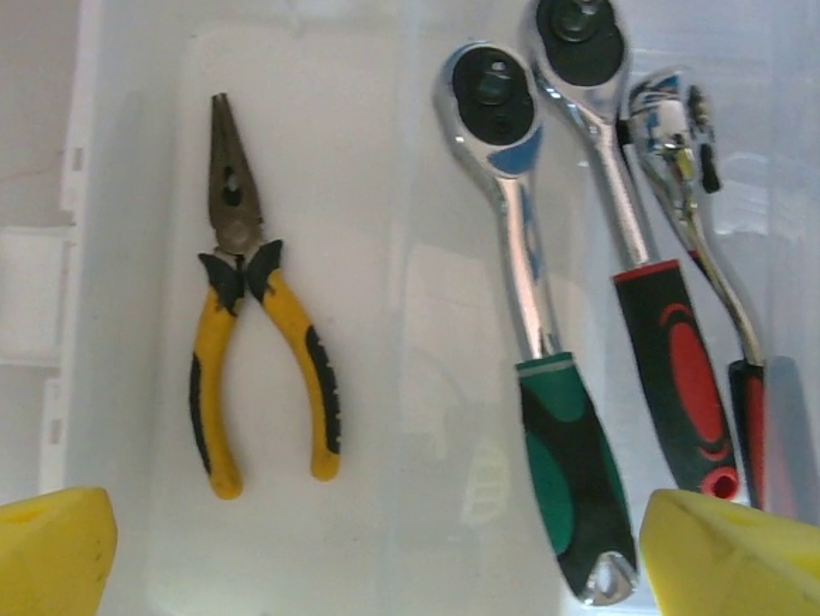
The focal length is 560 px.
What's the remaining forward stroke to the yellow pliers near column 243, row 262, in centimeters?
~13.9 centimeters

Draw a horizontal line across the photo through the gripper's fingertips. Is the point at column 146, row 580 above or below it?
below

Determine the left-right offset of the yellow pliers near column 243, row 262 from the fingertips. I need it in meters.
0.054 meters left

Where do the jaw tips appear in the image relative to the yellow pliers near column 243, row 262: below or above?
below

